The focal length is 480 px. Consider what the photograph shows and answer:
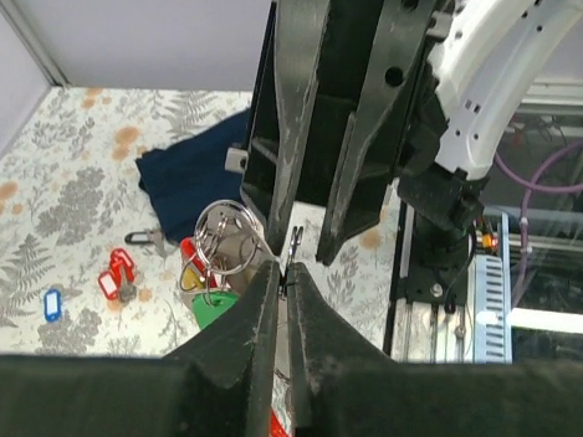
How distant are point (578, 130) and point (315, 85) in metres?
0.674

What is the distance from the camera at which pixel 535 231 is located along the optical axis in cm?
61.5

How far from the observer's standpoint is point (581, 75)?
2.438ft

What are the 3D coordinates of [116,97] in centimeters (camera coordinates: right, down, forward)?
(-33.2, -23.0, 90.8)

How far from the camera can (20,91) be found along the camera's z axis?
917mm

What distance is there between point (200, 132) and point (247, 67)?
160 millimetres

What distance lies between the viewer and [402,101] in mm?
207

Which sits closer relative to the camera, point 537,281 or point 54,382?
point 54,382

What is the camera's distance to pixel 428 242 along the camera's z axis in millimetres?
606

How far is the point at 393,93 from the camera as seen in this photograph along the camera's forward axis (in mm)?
180

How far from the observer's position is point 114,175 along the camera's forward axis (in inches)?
31.02

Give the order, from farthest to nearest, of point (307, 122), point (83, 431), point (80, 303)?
point (80, 303)
point (307, 122)
point (83, 431)

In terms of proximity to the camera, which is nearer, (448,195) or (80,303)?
(448,195)

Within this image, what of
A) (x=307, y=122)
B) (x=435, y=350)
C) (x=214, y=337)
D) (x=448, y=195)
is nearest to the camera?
(x=214, y=337)

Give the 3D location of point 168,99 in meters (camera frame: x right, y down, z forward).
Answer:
(-0.225, -0.217, 0.877)

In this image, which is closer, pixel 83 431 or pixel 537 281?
pixel 83 431

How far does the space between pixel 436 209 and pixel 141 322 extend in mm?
395

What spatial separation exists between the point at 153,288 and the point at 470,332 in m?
0.405

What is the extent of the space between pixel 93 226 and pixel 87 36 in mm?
396

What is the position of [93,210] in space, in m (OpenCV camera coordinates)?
(-0.309, -0.013, 0.752)

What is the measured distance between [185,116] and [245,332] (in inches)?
31.50

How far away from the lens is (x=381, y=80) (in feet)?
0.597

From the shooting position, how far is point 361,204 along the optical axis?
0.703ft
